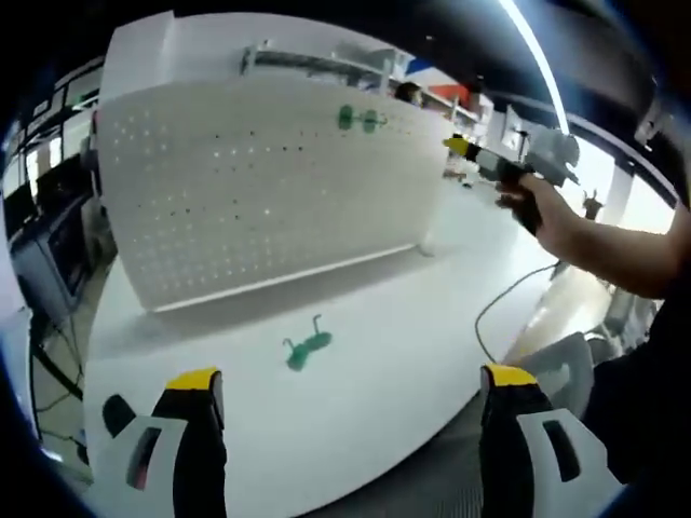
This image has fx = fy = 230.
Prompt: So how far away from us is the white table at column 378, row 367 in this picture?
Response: 0.319 m.

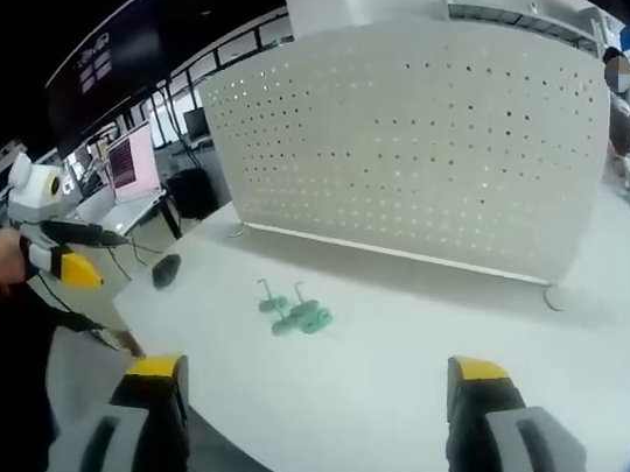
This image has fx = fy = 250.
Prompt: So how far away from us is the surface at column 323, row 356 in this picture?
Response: 0.287 m.

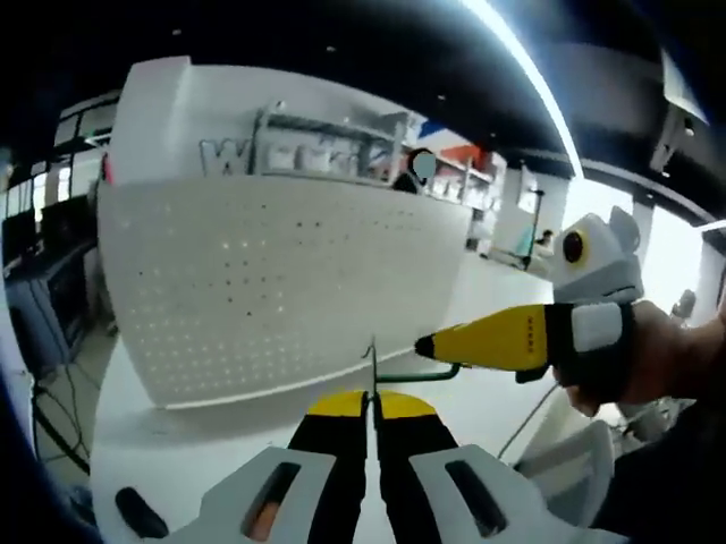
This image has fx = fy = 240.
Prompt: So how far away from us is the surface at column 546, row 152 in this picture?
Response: 3.267 m.

